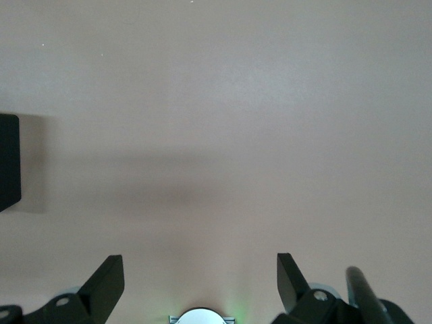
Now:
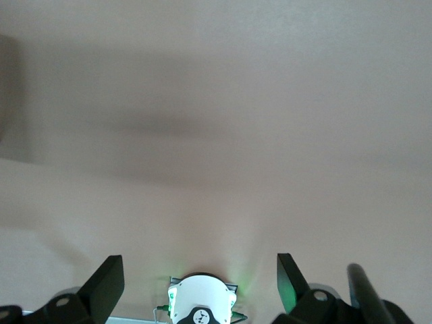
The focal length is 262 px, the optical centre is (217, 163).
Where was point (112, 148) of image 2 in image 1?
[112, 192]
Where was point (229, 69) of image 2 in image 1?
[198, 118]
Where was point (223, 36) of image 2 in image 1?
[191, 96]
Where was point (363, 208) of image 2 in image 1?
[331, 222]
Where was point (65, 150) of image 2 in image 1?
[74, 197]
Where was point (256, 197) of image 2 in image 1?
[236, 222]
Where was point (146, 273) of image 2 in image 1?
[146, 315]
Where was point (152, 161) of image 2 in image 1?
[146, 199]
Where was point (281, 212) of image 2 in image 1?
[261, 234]
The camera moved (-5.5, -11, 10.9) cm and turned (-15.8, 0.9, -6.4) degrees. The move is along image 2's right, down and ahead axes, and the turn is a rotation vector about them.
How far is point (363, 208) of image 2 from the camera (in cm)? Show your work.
In image 1: (331, 222)
Lens distortion: small
Corrected for the turn = (331, 222) rotated by (15.8, -0.9, 6.4) degrees = (320, 160)
Parallax in y = 160 - 208 = -48 px
Pixels from centre = 160 - 163 = -3 px
Depth = (focal length * move down - pixels from centre * move ahead) / parallax = (262 * (-11) - (-3) * 10.9) / (-48) = (-2882 - (-32.7)) / (-48) = -2849.3 / (-48) = 59.4 cm
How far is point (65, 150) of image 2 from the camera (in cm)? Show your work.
In image 1: (74, 197)
Lens distortion: small
Corrected for the turn = (74, 197) rotated by (15.8, -0.9, 6.4) degrees = (68, 108)
Parallax in y = 108 - 150 = -42 px
Pixels from centre = 108 - 163 = -55 px
Depth = (focal length * move down - pixels from centre * move ahead) / parallax = (262 * (-11) - (-55) * 10.9) / (-42) = (-2882 - (-599.5)) / (-42) = -2282.5 / (-42) = 54.3 cm
